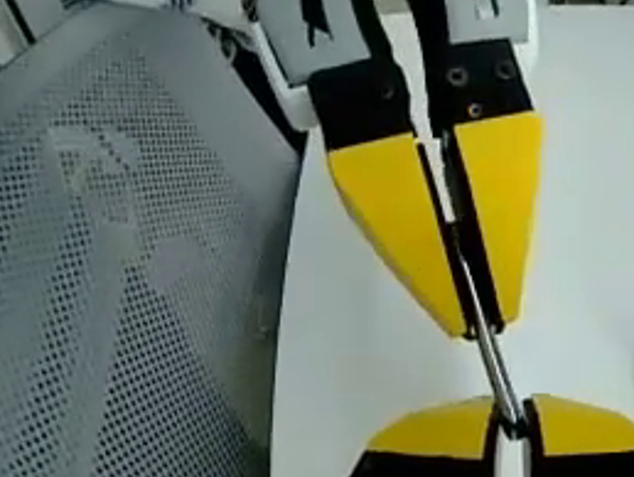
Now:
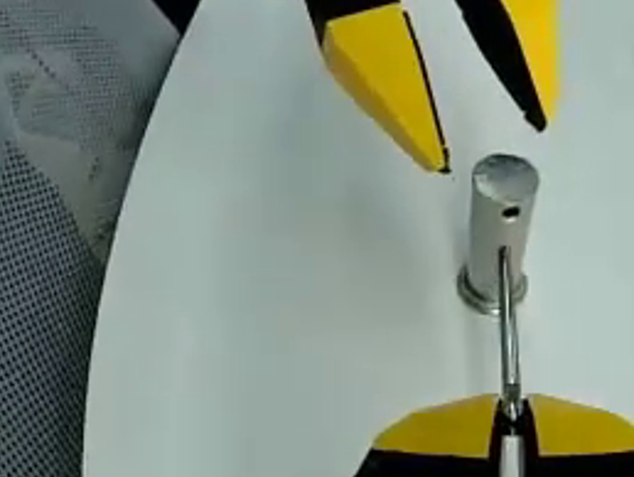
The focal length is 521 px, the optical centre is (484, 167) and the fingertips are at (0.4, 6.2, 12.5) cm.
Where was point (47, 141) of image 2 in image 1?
[170, 266]
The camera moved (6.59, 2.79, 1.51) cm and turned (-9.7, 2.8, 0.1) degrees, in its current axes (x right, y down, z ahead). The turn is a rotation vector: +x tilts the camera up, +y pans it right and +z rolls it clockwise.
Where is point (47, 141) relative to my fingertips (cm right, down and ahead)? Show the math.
Match in image 1: (170, 266)
Lens distortion: too large to triangulate
Depth by eye ~ 20.5 cm
Right of the camera ~ -23.4 cm
Down from the camera ~ -1.4 cm
Offset = (right, down, depth) - fingertips = (-23.4, -1.4, 20.5) - (0.4, 6.2, 12.5) = (-23.8, -7.6, 8.0) cm
Would the fingertips close on that exact spot? no
